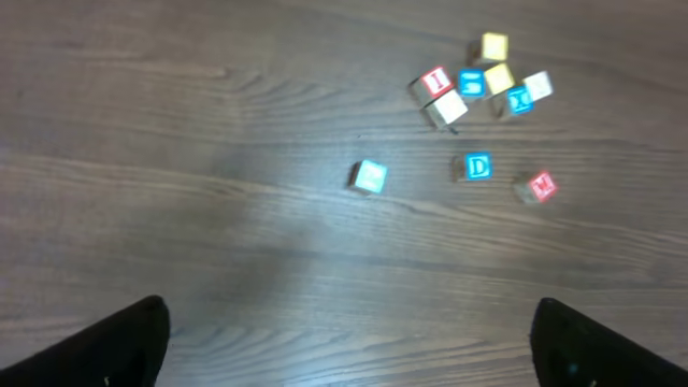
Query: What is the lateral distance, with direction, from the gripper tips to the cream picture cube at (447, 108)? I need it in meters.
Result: right by 0.118 meters
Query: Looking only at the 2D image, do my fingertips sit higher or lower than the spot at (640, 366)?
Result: higher
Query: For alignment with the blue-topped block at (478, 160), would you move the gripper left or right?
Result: right
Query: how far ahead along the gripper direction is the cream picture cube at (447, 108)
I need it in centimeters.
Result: about 33.6 centimeters
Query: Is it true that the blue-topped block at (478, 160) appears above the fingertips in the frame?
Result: yes
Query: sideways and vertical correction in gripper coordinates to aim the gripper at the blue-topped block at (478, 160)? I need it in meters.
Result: right by 0.156 meters, down by 0.072 meters
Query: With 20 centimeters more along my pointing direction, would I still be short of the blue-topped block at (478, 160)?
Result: yes
